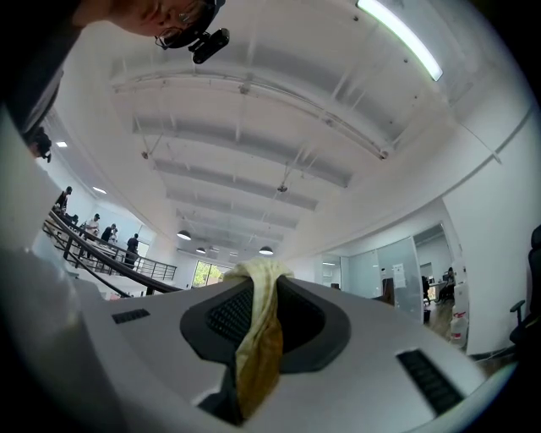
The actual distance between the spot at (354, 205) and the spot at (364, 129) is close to 6 feet.
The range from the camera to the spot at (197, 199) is 14 feet.
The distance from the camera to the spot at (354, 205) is 9 feet.
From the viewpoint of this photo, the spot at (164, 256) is 16 feet away.
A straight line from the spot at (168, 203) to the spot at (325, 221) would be 20 feet long.
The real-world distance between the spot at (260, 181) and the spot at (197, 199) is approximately 9 feet.
